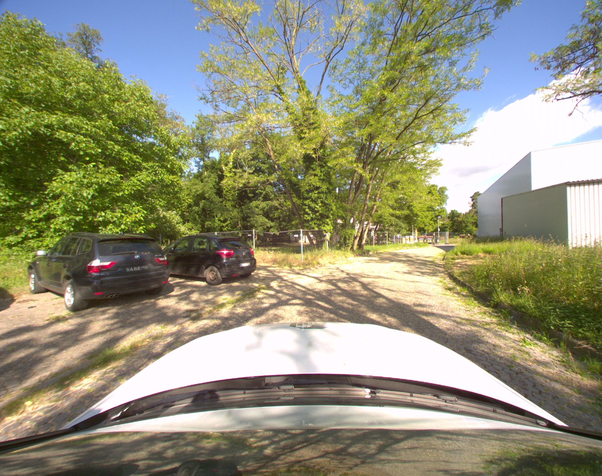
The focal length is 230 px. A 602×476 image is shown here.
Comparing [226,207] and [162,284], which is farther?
[226,207]

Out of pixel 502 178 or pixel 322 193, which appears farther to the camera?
pixel 502 178

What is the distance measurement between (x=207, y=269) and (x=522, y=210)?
26.5 m

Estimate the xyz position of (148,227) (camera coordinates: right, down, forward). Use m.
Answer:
(-9.18, -0.52, 13.20)

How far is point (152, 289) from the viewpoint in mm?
5785

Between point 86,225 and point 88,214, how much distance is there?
727 millimetres

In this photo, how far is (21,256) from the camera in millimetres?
9667

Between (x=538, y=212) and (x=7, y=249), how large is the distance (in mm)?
31462

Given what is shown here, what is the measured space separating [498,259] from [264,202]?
33.2 metres

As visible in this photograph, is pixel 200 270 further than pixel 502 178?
No

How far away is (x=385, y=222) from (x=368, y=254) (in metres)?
8.60

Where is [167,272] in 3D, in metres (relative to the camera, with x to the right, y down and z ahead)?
(-3.53, 0.90, 5.76)

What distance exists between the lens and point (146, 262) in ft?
17.9

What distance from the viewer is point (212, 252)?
7561 millimetres

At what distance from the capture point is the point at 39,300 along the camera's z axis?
18.1ft

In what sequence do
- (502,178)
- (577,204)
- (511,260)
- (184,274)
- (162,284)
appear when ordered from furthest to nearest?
(502,178) > (577,204) > (184,274) > (511,260) > (162,284)

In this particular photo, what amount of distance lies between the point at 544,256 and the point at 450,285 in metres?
2.83

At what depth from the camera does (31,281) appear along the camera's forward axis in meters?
6.68

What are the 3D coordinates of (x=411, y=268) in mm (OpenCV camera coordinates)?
(5198, 1535, 11015)

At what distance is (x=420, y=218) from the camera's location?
38.9 m

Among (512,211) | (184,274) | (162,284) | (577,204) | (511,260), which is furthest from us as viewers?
(512,211)

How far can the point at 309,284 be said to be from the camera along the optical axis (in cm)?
742

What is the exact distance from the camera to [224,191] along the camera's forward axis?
3104 cm
